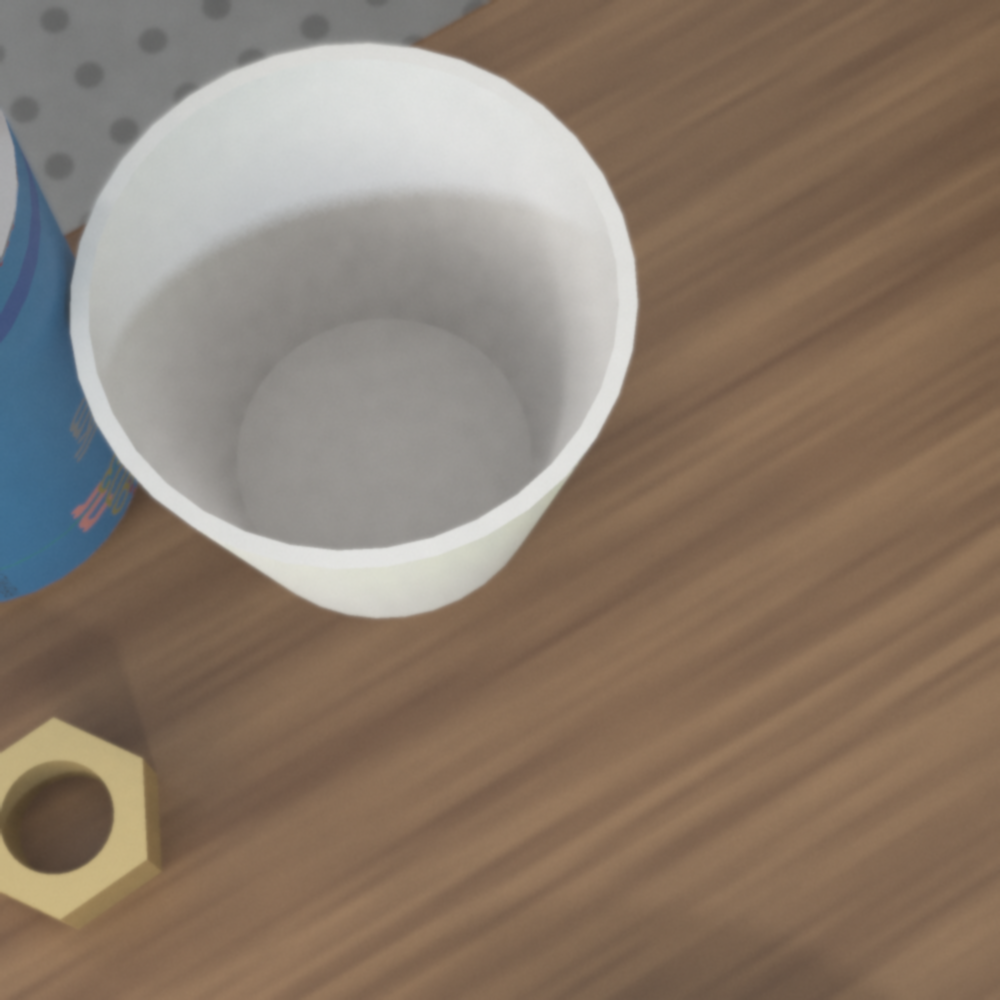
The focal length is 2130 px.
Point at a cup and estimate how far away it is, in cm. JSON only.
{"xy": [356, 319], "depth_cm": 43.0}
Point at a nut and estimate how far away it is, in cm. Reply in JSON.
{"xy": [126, 839], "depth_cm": 38.7}
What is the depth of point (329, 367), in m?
0.428
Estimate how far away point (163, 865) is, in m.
0.403
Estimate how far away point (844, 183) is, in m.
0.444
